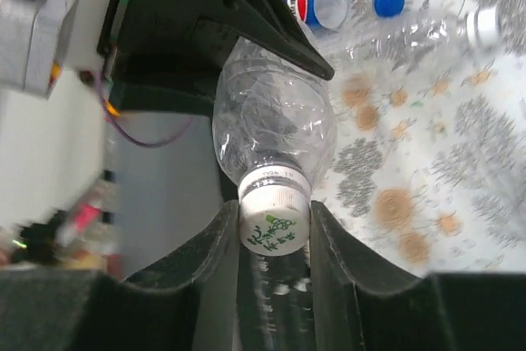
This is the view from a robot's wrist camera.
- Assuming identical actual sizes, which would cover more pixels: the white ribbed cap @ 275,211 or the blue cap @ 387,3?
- the white ribbed cap
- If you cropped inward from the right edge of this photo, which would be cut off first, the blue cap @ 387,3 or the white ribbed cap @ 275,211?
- the blue cap
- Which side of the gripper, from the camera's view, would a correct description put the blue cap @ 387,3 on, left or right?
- right
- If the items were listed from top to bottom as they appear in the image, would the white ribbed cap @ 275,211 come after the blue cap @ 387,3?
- yes
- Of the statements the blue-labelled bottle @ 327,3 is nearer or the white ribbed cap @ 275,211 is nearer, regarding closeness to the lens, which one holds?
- the white ribbed cap is nearer
